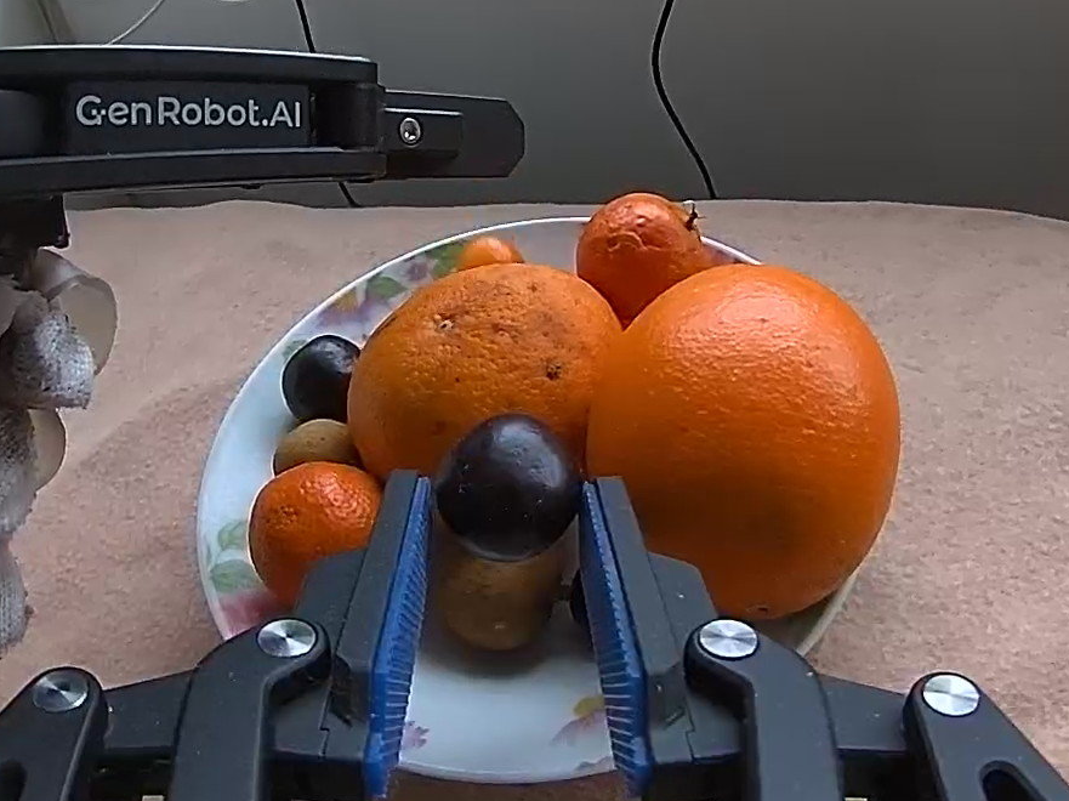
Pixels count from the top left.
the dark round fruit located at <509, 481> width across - 0.023 metres.
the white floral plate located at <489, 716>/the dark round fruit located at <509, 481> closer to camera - The dark round fruit.
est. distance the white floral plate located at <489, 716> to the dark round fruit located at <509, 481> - 0.065 metres.
